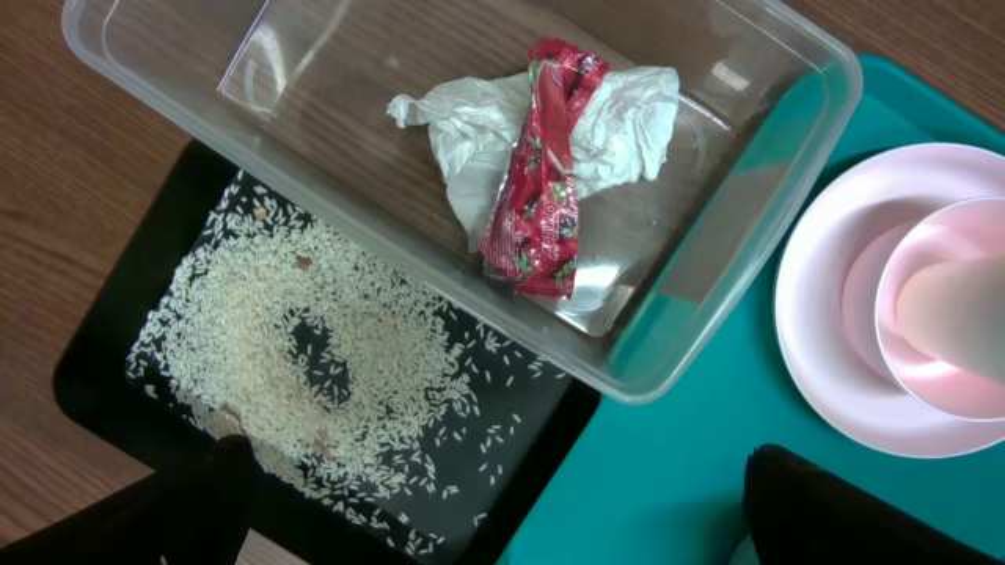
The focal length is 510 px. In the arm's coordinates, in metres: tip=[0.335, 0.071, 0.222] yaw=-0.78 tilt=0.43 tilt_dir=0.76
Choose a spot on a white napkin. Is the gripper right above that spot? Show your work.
White napkin: pixel (473, 110)
Where the gripper would land: (497, 329)
Gap right in the picture: about -0.014 m
Gap up in the picture: about 0.119 m
Picture right, in the arm's axes = (cos(yaw), sin(yaw)) = (cos(-0.78), sin(-0.78)) = (0.711, -0.703)
Picture up, in the arm's axes = (-sin(yaw), cos(yaw)) = (0.703, 0.711)
Move = gap right * picture right + gap up * picture up = -0.014 * (0.711, -0.703) + 0.119 * (0.703, 0.711) = (0.074, 0.094) m
Goal = tip + move = (0.335, 0.071) + (0.074, 0.094) = (0.409, 0.165) m
Distance to move = sqrt(0.074^2 + 0.094^2) = 0.120 m
Lined up (within 0.02 m)? 0.120 >= 0.02, so no
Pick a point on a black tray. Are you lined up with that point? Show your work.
Black tray: pixel (105, 402)
Where the gripper would land: (497, 329)
Gap right in the picture: about -0.239 m
Gap up in the picture: about -0.045 m
Picture right, in the arm's axes = (cos(yaw), sin(yaw)) = (cos(-0.78), sin(-0.78)) = (0.711, -0.703)
Picture up, in the arm's axes = (-sin(yaw), cos(yaw)) = (0.703, 0.711)
Move = gap right * picture right + gap up * picture up = -0.239 * (0.711, -0.703) + (-0.045) * (0.703, 0.711) = (-0.202, 0.136) m
Goal = tip + move = (0.335, 0.071) + (-0.202, 0.136) = (0.133, 0.207) m
Distance to move = sqrt((-0.202)^2 + 0.136^2) = 0.244 m
Lined up (within 0.02 m)? 0.244 >= 0.02, so no
